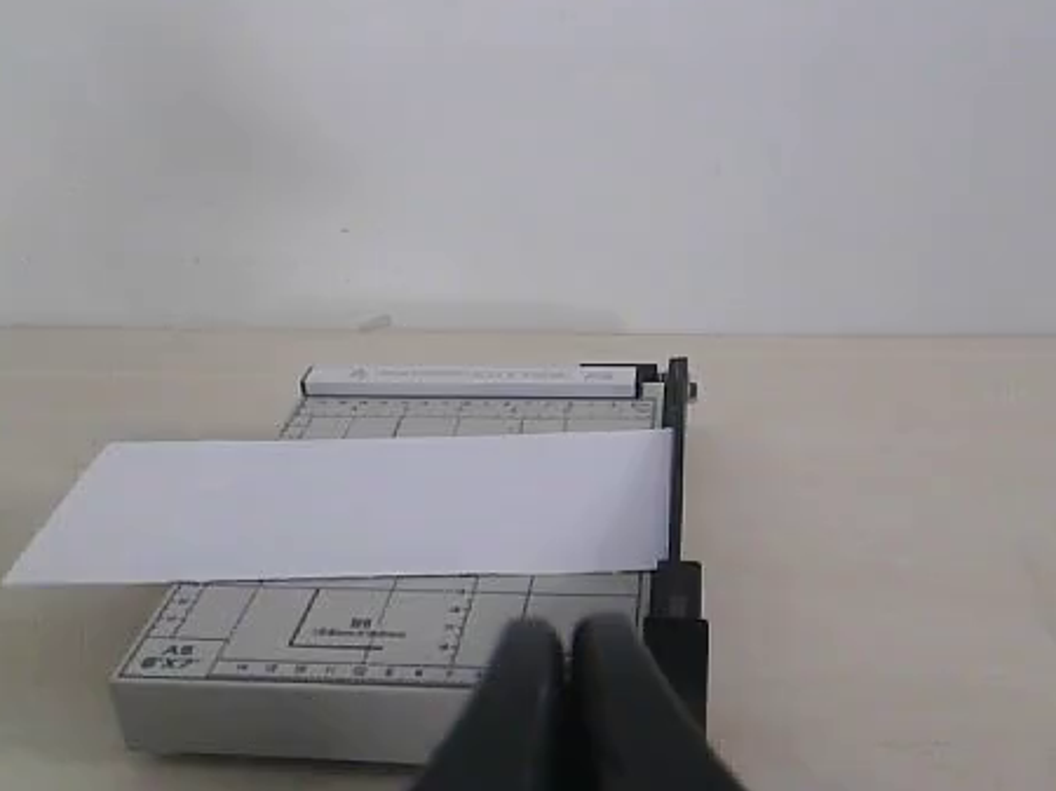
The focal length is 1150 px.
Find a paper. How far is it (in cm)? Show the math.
Position in the image: (468, 503)
Edge pixels: (53, 515), (668, 500)
Apparent size = sqrt((668 - 53)^2 + (515 - 500)^2) = 615 px
Physical size ≈ 25.3 cm
Depth = focal length * physical size / apparent size = 1150 * 25.3 / 615 = 47.3 cm
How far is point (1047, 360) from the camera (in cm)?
63.8
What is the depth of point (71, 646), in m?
0.461
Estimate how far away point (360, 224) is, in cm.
68.9
